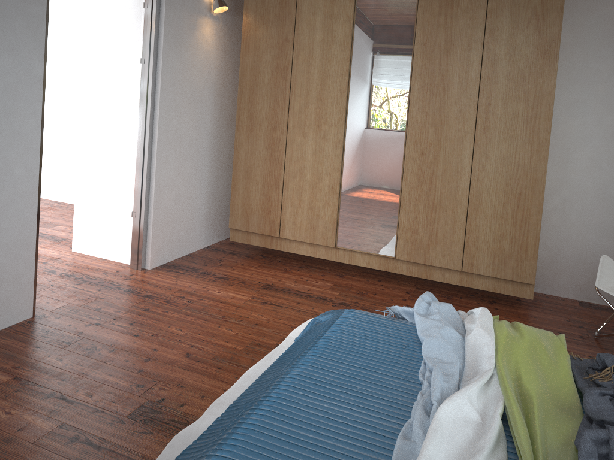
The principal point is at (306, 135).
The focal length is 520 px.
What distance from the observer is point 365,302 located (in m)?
3.35

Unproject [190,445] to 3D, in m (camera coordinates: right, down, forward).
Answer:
(-0.34, 0.91, 1.53)

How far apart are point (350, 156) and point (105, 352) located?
196 centimetres

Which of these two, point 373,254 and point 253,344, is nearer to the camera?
point 253,344

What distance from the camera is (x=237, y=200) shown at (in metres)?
4.04

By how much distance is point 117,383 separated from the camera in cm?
222

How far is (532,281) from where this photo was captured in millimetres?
3252

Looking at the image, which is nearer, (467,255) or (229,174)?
(467,255)

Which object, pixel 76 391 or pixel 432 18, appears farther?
pixel 432 18

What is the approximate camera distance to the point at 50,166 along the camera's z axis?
18.3 ft

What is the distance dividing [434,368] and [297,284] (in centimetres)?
191

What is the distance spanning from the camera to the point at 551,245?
375cm

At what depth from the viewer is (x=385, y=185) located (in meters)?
3.60

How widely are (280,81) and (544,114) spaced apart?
180cm

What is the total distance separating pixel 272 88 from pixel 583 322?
2.59 meters

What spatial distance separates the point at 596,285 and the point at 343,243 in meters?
1.58

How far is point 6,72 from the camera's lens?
8.21 ft

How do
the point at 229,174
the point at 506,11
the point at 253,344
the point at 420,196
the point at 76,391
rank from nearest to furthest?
the point at 76,391 < the point at 253,344 < the point at 506,11 < the point at 420,196 < the point at 229,174

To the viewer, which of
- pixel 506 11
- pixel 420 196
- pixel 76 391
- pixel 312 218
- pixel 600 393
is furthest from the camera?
pixel 312 218

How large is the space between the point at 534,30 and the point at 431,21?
0.63 metres

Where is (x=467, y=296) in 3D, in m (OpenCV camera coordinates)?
(1.11, 1.11, 3.61)

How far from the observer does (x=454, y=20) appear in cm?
339

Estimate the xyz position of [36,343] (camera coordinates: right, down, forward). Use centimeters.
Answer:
(-129, 100, 250)
